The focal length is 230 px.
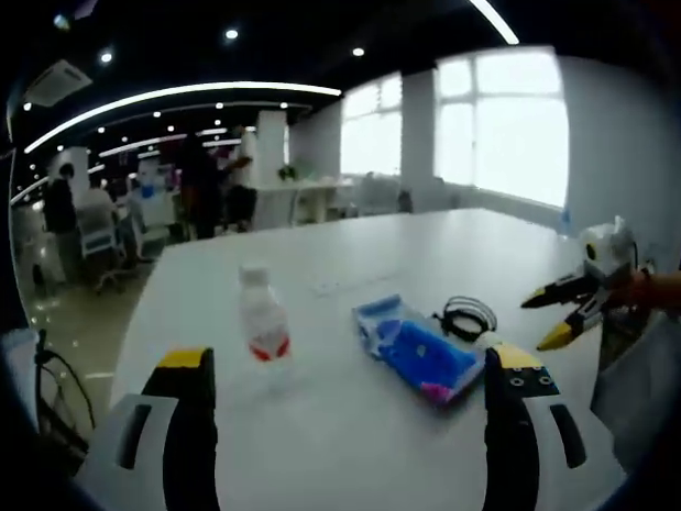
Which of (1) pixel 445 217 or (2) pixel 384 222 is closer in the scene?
(2) pixel 384 222

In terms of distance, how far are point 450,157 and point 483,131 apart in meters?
0.58

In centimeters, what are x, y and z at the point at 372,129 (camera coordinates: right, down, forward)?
(53.8, -218.4, 359.5)

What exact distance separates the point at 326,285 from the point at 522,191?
235.2 cm

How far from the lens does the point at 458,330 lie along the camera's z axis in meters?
0.35

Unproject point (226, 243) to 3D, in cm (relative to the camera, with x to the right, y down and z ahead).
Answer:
(-43.9, -4.5, 82.1)

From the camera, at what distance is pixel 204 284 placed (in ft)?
1.70

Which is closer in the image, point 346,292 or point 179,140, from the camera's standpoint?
point 346,292

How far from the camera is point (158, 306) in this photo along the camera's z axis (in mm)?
405

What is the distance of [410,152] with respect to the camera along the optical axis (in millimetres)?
2989

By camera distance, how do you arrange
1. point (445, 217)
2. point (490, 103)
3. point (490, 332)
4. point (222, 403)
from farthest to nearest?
point (490, 103) → point (445, 217) → point (490, 332) → point (222, 403)

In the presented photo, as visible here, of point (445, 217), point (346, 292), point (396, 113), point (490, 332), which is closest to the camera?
point (490, 332)

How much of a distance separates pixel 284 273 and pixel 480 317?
47.5 centimetres

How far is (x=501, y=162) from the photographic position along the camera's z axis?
190.3 cm

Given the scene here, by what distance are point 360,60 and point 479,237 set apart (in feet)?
12.40

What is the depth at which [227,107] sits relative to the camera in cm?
417.5

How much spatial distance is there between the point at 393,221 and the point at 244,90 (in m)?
4.64

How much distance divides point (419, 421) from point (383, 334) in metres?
0.16

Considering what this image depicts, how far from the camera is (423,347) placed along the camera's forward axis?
0.929ft

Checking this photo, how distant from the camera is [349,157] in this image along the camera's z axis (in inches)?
168.84

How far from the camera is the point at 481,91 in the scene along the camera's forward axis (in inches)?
70.74

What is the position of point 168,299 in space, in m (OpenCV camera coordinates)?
(-0.404, 0.104, 0.434)

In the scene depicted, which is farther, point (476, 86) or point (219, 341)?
point (476, 86)
